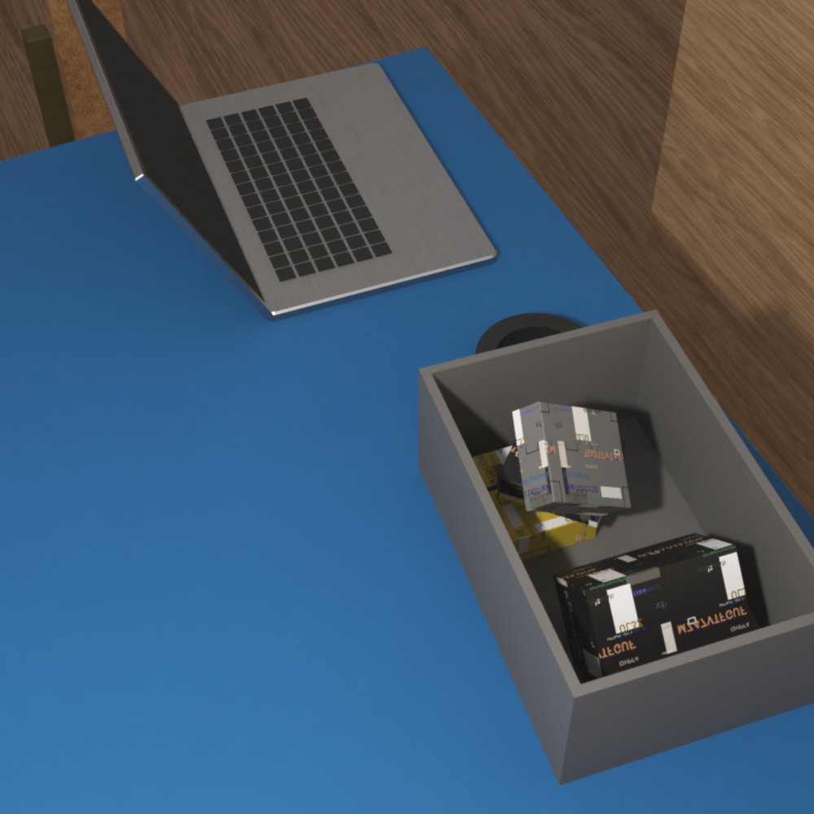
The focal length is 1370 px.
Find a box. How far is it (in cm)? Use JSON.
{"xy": [652, 603], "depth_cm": 95.3}
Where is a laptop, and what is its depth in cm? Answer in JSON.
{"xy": [291, 180], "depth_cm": 137.3}
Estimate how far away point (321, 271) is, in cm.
128.4
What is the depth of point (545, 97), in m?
2.906
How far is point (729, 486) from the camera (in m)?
1.024
